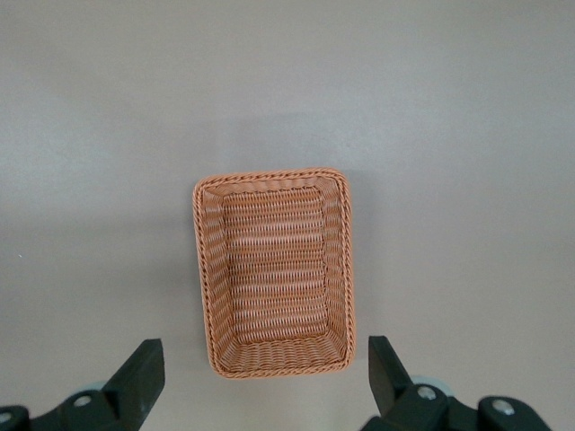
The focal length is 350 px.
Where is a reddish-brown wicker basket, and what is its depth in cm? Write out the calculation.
Position in the image: (274, 229)
Edges: (269, 172), (284, 374)
Size in pixels = √((284 − 269)² + (374 − 172)²) = 203 px
Physical size ≈ 33.7 cm
Distance from the camera = focal length × physical size / size in pixels = 350 × 33.7 / 203 = 58.1 cm
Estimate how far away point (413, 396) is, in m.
0.104
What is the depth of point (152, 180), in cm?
59.6
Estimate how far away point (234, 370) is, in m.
0.587
